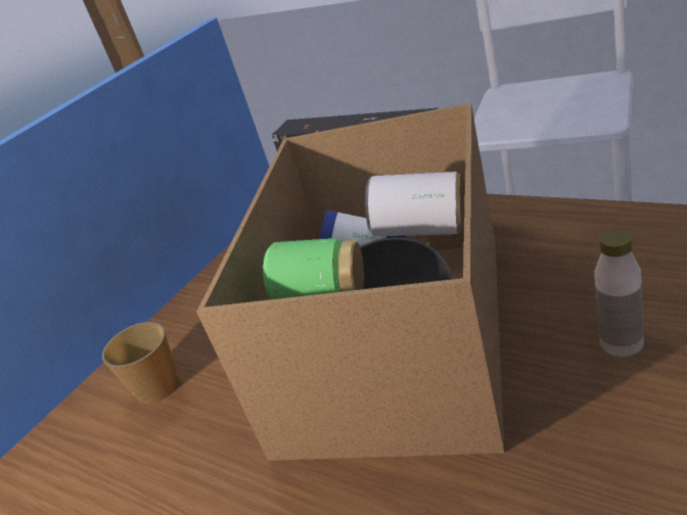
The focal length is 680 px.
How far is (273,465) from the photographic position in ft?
2.50

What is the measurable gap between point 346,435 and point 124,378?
32.3 cm

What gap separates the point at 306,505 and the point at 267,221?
1.102 feet

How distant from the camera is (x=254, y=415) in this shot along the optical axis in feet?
2.39

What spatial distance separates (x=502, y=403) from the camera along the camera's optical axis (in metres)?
0.75

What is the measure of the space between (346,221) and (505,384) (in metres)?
0.28

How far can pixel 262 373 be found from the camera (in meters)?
0.69

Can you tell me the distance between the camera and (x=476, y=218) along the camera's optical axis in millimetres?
738

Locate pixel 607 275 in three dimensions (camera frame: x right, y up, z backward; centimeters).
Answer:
(27.1, -1.8, -71.6)

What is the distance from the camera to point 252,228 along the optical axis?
2.604 feet

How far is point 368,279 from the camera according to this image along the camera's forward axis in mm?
822

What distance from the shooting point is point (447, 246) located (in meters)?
1.01

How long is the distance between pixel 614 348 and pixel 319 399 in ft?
1.09

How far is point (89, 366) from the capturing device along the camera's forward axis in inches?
41.88

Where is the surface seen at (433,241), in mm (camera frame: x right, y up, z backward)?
(133, 23, -1013)

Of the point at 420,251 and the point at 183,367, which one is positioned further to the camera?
the point at 183,367

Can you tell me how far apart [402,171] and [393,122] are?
2.92 inches

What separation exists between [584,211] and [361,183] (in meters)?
0.33

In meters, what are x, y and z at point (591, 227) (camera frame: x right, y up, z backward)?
(0.347, 0.042, -0.976)
